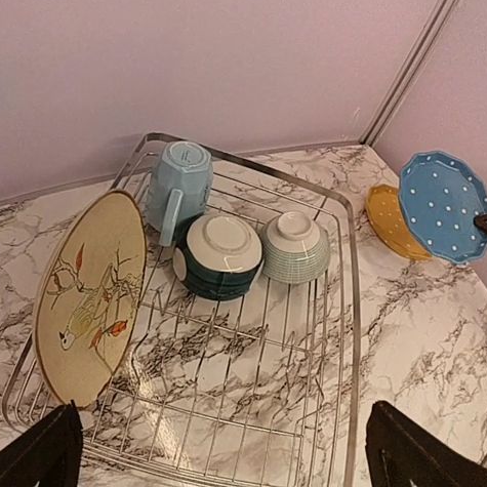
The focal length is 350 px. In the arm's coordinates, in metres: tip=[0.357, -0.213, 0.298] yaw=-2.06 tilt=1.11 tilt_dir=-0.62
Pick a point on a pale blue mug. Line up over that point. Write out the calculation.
Pale blue mug: at (183, 173)
Spot straight below the gripper: (156, 461)
Error right in the picture ≈ -0.004 m
Error up in the picture ≈ 0.290 m
Picture right, in the arm's axes = (cos(yaw), sin(yaw)) = (cos(-2.06), sin(-2.06)) = (-0.470, -0.883)
Picture up, in the arm's axes = (-sin(yaw), cos(yaw)) = (0.883, -0.470)
Move = error right · picture right + error up · picture up = -0.004 · (-0.470, -0.883) + 0.290 · (0.883, -0.470) = (0.258, -0.133) m
New position = tip + move = (0.357, -0.213) + (0.258, -0.133) = (0.615, -0.346) m
Distance to move = √(0.258² + (-0.133)²) = 0.290 m
Lined up before the move (within 0.02 m)? 0.290 ≥ 0.02, so no
